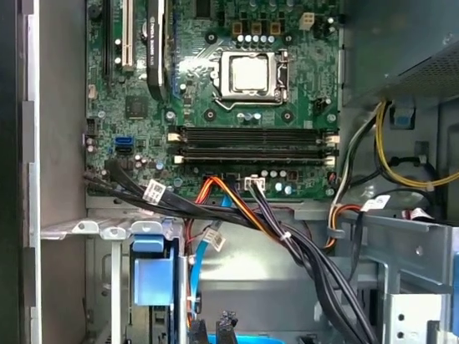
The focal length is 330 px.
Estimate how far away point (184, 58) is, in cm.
32.0
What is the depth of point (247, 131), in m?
0.32
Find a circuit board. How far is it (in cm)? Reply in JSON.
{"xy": [237, 121], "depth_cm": 32.2}
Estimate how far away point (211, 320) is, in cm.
34.6
